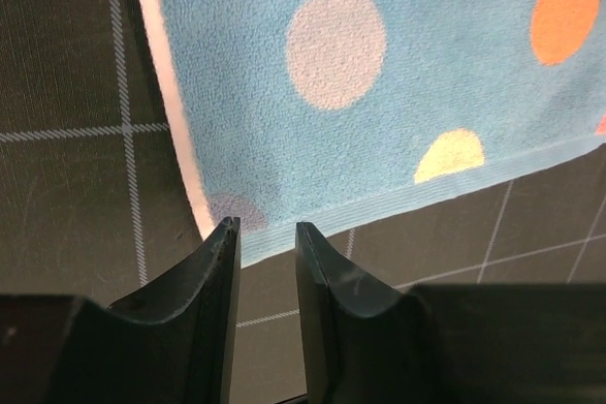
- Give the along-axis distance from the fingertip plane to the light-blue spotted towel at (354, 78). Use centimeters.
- About 5.6 cm.
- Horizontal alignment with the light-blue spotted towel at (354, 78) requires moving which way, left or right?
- Right.
